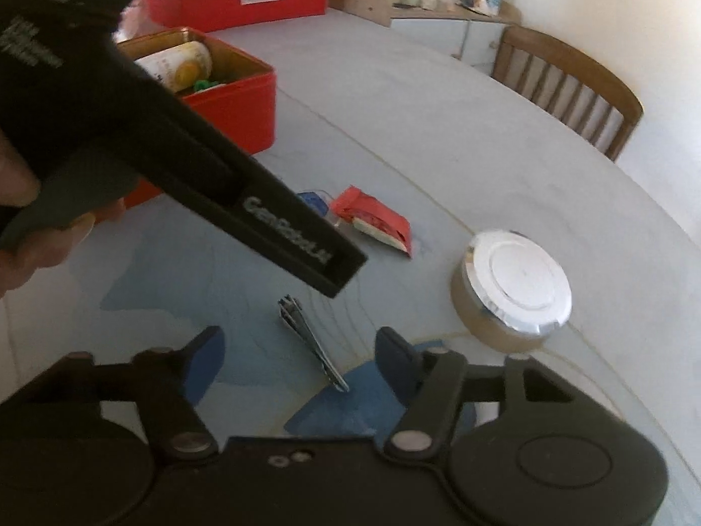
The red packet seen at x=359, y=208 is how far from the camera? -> 0.226 metres
